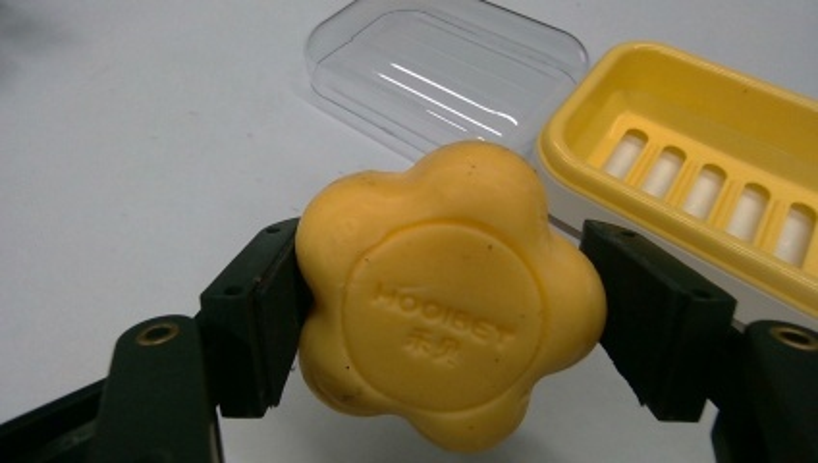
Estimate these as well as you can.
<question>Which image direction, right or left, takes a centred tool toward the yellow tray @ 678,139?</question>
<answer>right</answer>
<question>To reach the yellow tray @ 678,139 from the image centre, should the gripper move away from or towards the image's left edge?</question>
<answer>away from</answer>
